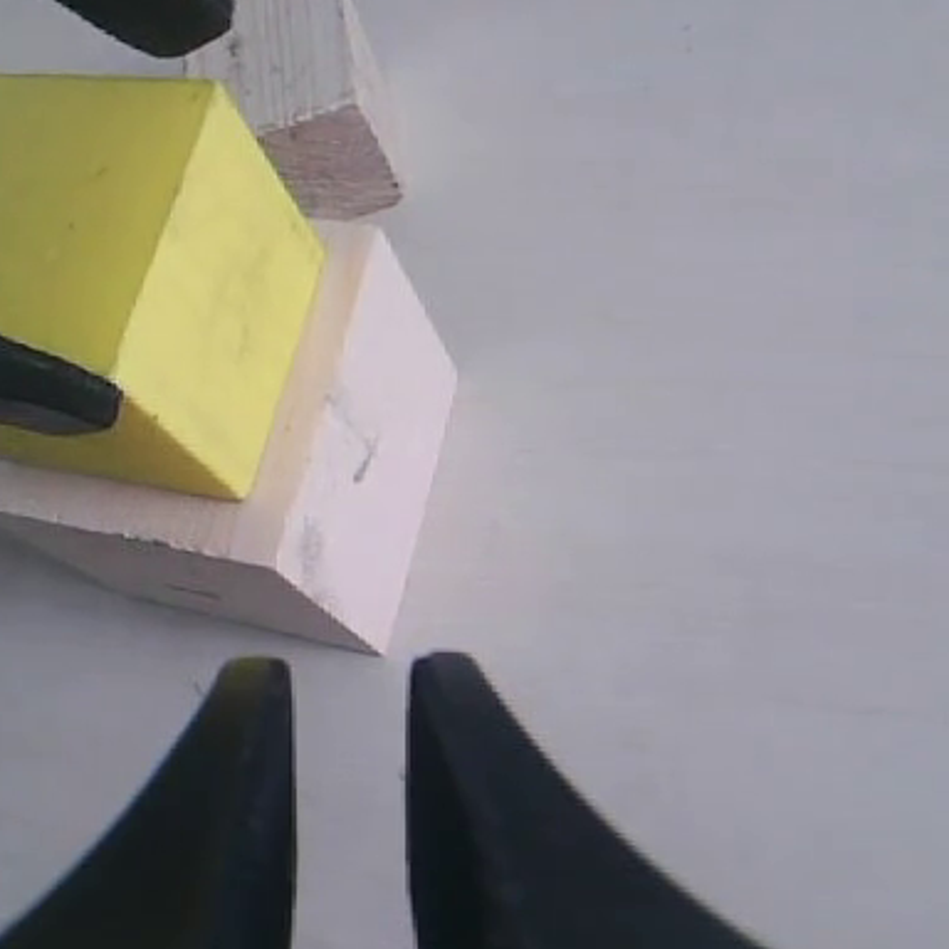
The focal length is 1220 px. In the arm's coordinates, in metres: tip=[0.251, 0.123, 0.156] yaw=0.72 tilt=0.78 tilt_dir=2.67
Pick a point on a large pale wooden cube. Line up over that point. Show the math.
Large pale wooden cube: pixel (302, 559)
Spot straight below the gripper: (597, 821)
Error right in the picture ≈ -0.049 m
Error up in the picture ≈ 0.050 m
Picture right, in the arm's axes = (cos(yaw), sin(yaw)) = (cos(0.72), sin(0.72)) = (0.752, 0.659)
Picture up, in the arm's axes = (-sin(yaw), cos(yaw)) = (-0.659, 0.752)
Move = error right × picture right + error up × picture up = -0.049 × (0.752, 0.659) + 0.050 × (-0.659, 0.752) = (-0.070, 0.005) m
New position = tip + move = (0.251, 0.123) + (-0.070, 0.005) = (0.181, 0.128) m
Distance to move = √((-0.070)² + 0.005²) = 0.070 m
Already lined up (within 0.02 m)? 0.070 ≥ 0.02, so no
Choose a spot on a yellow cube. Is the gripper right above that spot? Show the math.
Yellow cube: pixel (105, 221)
Spot straight below the gripper: (597, 821)
Error right in the picture ≈ -0.061 m
Error up in the picture ≈ 0.094 m
Picture right, in the arm's axes = (cos(yaw), sin(yaw)) = (cos(0.72), sin(0.72)) = (0.752, 0.659)
Picture up, in the arm's axes = (-sin(yaw), cos(yaw)) = (-0.659, 0.752)
Move = error right × picture right + error up × picture up = -0.061 × (0.752, 0.659) + 0.094 × (-0.659, 0.752) = (-0.108, 0.030) m
New position = tip + move = (0.251, 0.123) + (-0.108, 0.030) = (0.143, 0.153) m
Distance to move = √((-0.108)² + 0.030²) = 0.112 m
Lined up (within 0.02 m)? 0.112 ≥ 0.02, so no
